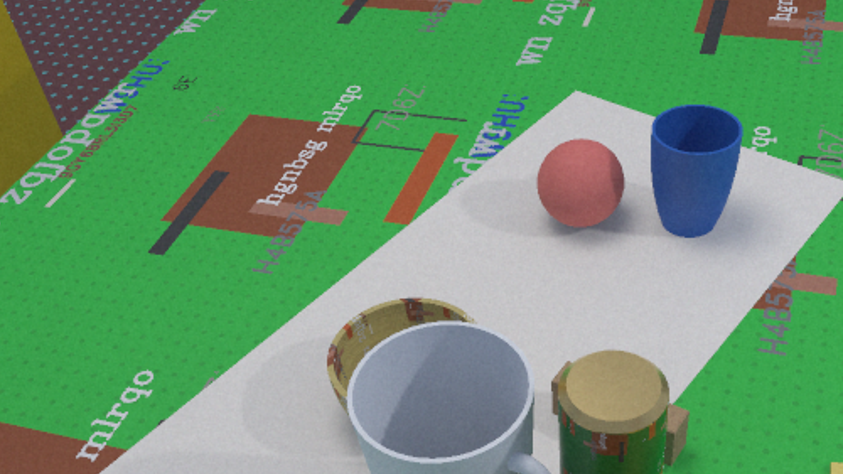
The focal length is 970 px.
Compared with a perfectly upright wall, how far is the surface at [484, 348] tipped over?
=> 3 deg
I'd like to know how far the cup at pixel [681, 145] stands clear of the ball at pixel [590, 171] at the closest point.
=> 0.020 m
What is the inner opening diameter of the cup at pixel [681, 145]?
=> 0.060 m
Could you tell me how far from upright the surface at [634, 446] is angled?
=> 0 deg
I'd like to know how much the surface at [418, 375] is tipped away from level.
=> 87 deg
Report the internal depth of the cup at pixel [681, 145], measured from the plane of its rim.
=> 0.079 m
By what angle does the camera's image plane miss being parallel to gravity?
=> 39 deg
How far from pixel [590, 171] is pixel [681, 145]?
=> 0.082 m
